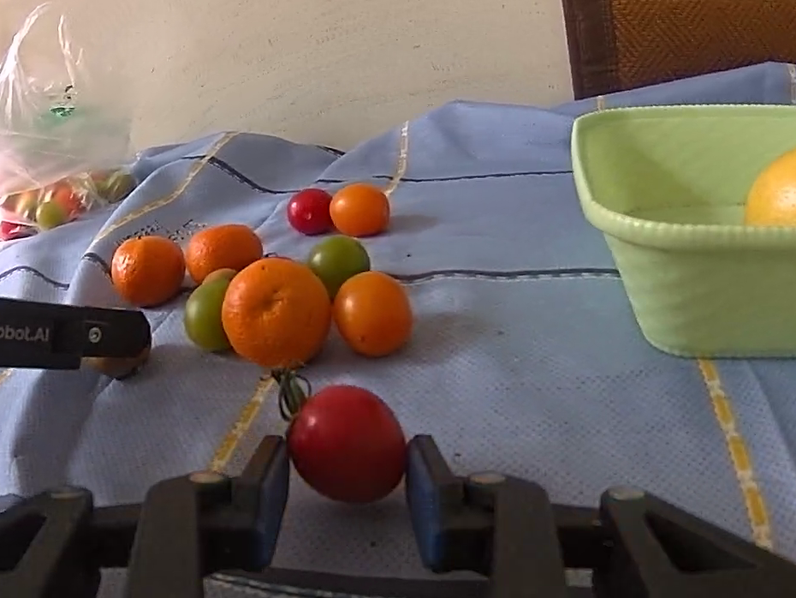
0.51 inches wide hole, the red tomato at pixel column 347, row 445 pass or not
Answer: No
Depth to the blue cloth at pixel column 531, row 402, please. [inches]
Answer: 7.4 inches
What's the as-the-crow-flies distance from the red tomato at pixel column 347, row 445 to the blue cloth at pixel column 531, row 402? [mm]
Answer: 81 millimeters
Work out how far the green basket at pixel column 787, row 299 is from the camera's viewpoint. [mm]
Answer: 157 millimeters
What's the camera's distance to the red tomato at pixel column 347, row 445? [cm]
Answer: 13.2 centimeters
